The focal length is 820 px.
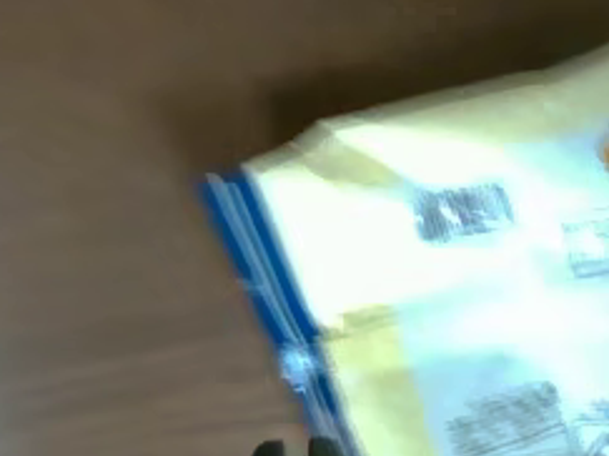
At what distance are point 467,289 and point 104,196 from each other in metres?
0.097

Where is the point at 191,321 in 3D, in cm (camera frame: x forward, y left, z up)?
(22.7, 3.1, -2.6)

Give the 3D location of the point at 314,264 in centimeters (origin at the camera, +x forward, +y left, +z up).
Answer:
(21.0, -0.3, -0.9)

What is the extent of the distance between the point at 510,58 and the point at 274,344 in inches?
3.93

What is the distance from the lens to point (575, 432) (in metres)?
0.232

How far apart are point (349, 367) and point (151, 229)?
0.065 m

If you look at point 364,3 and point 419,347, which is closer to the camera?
point 364,3

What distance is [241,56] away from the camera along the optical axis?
0.654 ft

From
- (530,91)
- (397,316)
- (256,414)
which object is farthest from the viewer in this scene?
(256,414)

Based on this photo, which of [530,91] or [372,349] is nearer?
[530,91]

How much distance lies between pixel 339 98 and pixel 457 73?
0.031 metres

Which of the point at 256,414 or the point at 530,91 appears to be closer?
the point at 530,91

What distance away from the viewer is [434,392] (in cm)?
22.6

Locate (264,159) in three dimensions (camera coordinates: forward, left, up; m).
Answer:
(0.211, 0.010, 0.018)

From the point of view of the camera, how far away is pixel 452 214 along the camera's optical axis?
0.205m

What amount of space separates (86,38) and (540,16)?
114 millimetres

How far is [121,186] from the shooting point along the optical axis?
208 mm

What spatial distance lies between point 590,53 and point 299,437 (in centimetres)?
13.8

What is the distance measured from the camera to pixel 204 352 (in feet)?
0.758

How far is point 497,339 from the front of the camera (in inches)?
8.74

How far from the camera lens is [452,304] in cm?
21.7

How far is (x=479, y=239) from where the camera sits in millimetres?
209

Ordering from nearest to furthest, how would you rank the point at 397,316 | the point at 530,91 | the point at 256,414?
1. the point at 530,91
2. the point at 397,316
3. the point at 256,414
